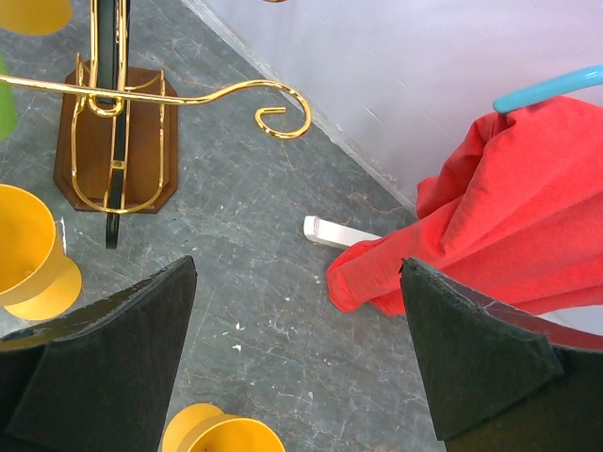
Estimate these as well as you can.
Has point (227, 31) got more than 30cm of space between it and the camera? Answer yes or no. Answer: yes
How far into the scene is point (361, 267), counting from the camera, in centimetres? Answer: 42.0cm
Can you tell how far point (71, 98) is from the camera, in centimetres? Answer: 46.4cm
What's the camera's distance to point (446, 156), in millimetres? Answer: 515mm
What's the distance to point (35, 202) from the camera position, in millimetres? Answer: 277mm
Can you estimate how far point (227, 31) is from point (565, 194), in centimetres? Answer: 54.1cm
